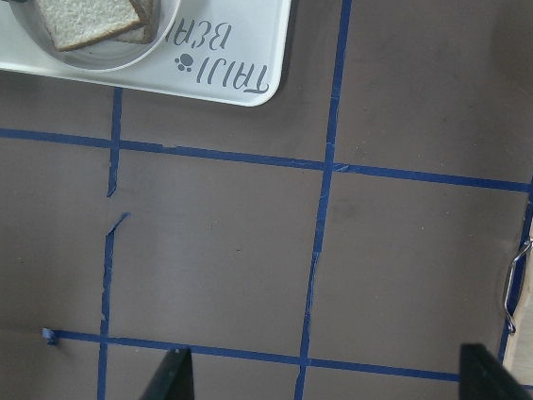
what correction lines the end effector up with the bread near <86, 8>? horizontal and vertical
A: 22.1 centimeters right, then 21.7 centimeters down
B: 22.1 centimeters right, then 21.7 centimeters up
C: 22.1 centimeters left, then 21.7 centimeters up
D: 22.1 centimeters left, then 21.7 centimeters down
C
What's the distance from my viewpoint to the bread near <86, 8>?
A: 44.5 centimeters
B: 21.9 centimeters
A
